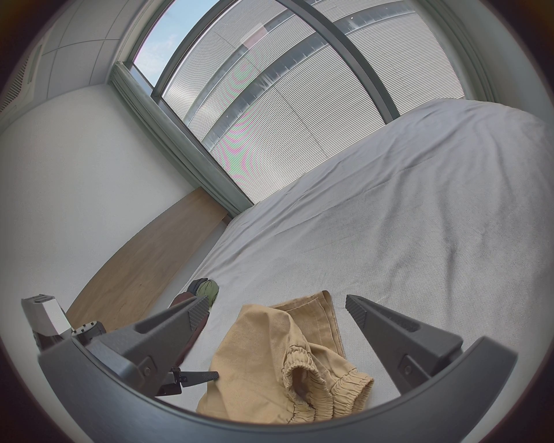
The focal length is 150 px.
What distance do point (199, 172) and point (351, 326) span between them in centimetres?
148.1

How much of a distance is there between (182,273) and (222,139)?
3.742ft

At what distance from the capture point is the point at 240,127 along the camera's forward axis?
109.1cm

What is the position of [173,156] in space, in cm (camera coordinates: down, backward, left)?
(-62.0, -118.7, 98.4)

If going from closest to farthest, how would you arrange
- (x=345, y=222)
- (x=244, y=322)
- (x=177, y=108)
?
(x=244, y=322) → (x=345, y=222) → (x=177, y=108)

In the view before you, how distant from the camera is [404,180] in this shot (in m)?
0.299

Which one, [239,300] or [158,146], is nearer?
[239,300]

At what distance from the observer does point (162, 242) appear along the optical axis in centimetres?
89.8

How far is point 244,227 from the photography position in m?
0.977

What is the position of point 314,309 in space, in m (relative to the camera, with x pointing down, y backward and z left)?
(0.143, -0.219, -0.061)

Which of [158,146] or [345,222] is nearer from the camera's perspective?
[345,222]

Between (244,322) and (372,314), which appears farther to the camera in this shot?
(244,322)

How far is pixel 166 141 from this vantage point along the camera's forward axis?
1.091 meters

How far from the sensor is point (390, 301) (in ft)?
0.518

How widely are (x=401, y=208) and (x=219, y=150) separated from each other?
4.596 ft

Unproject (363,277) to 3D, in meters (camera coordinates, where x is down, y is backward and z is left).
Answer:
(0.091, -0.216, -0.143)

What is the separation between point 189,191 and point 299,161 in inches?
41.95

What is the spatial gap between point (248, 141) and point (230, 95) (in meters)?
0.423

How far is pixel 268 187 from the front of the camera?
1328 millimetres

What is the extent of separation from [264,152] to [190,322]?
4.170ft

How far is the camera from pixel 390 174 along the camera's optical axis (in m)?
0.356

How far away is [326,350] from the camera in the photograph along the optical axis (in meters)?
0.146

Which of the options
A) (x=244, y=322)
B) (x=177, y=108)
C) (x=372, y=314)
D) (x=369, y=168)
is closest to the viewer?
(x=372, y=314)
